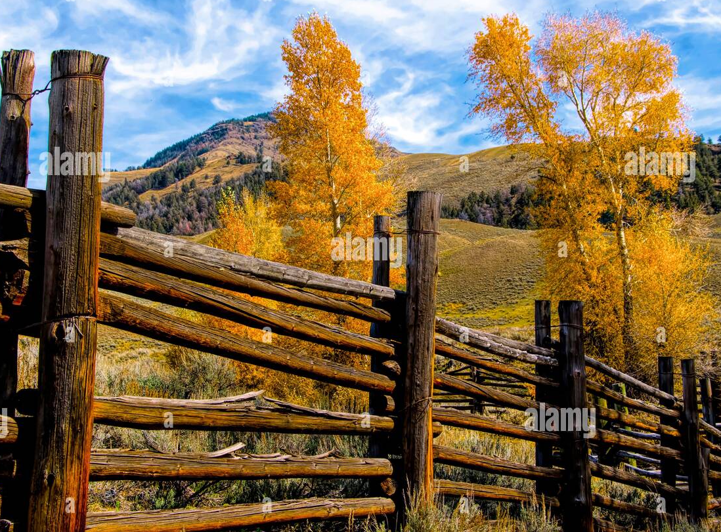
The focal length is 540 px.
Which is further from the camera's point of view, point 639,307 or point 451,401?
point 639,307

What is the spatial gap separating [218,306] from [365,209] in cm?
1192

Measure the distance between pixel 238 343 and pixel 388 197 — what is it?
11.9 m

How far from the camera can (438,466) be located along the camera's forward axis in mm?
5075

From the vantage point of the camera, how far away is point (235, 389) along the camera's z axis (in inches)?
377

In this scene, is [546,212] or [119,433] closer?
[119,433]

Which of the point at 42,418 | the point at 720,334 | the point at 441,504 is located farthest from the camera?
the point at 720,334

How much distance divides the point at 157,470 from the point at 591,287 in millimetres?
17724

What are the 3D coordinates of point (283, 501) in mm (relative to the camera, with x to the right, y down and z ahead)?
(-446, 1365, 3109)

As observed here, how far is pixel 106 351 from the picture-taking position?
1520 cm

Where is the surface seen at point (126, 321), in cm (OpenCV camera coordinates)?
(-107, 26, 250)

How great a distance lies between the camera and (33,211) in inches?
93.0

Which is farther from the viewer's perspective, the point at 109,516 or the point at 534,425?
the point at 534,425

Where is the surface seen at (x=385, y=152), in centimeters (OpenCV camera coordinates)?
(73, -336, 1615)

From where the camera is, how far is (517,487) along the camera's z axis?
5.00 meters

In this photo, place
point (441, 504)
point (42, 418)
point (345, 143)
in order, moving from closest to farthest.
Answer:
point (42, 418)
point (441, 504)
point (345, 143)

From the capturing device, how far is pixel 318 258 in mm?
13984

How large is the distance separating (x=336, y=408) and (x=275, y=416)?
6967 millimetres

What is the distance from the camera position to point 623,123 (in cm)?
1826

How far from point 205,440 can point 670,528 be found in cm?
464

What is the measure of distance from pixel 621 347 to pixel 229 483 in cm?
1629

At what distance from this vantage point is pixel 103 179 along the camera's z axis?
8.01 feet

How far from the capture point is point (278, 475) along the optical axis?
301 centimetres
